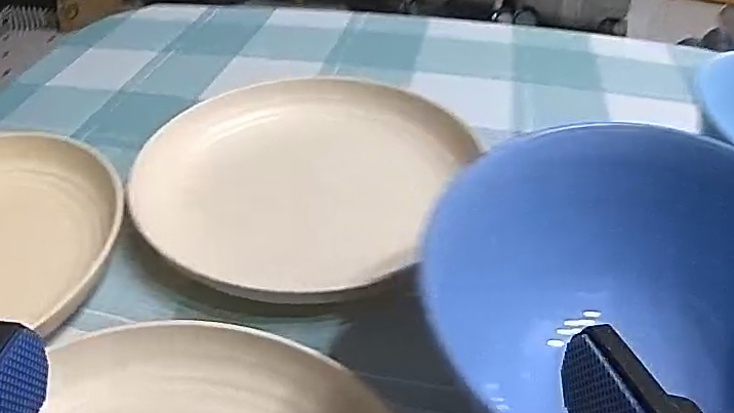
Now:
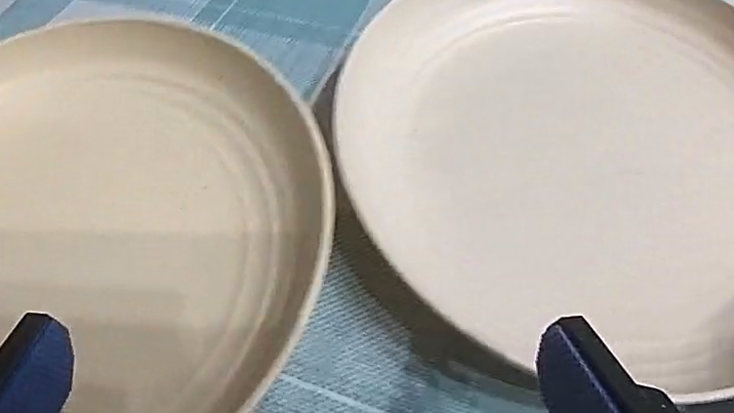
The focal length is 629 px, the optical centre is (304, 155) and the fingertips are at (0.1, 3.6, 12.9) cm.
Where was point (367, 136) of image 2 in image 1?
[153, 195]
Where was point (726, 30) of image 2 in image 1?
[412, 110]
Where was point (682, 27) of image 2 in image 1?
[381, 114]
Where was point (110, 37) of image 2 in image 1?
[14, 146]
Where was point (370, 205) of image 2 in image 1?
[155, 234]
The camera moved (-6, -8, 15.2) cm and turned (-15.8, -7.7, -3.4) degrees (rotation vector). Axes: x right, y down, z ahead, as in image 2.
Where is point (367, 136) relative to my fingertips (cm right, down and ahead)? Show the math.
Match in image 1: (153, 195)
Lens distortion: small
Corrected for the turn = (153, 195) rotated by (15.8, 7.7, 3.4) degrees = (241, 14)
Parallax in x = 241 - 367 = -126 px
Pixels from centre = 241 - 304 = -63 px
Depth = (focal length × move right - pixels from centre × move ahead) / parallax = (629 × (-6) - (-63) × 15.2) / (-126) = (-3774 - (-957.6)) / (-126) = -2816.4 / (-126) = 22.4 cm
Right of the camera = (x - centre x) × depth / focal length = (367 - 304) × 22.4 / 629 = 2.2 cm
Down from the camera = (y - centre y) × depth / focal length = (136 - 155) × 22.4 / 629 = -0.7 cm
From the fingertips = (right, down, depth) - fingertips = (2.2, -0.7, 22.4) - (0.1, 3.6, 12.9) = (2.1, -4.3, 9.5) cm
Is that point where the fingertips would close? no
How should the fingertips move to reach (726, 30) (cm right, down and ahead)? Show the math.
Match in image 1: (412, 110)
Lens distortion: too large to triangulate
Estimated depth ≈ 23.3 cm
Right of the camera ≈ 19.0 cm
Down from the camera ≈ -5.7 cm
From the fingertips = (right, down, depth) - fingertips = (19.0, -5.7, 23.3) - (0.1, 3.6, 12.9) = (18.9, -9.3, 10.4) cm
Is that point where the fingertips would close? no
